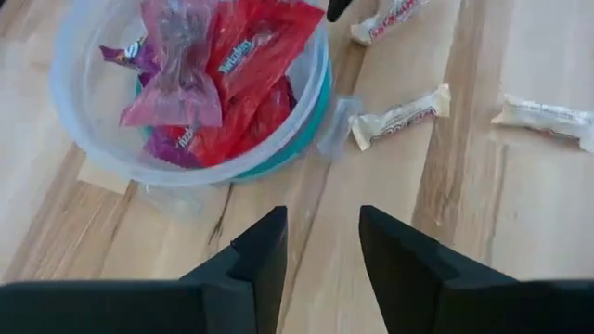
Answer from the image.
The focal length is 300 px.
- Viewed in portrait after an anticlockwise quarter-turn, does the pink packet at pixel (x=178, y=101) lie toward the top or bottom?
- bottom
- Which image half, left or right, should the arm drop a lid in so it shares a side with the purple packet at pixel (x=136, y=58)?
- left
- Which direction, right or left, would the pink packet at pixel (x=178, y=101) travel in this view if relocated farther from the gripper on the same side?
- left
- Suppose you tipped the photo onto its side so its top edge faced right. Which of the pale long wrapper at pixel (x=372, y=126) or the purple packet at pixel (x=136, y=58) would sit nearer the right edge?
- the purple packet
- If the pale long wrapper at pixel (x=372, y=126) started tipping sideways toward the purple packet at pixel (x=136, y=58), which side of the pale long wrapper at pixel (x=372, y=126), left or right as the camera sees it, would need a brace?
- left
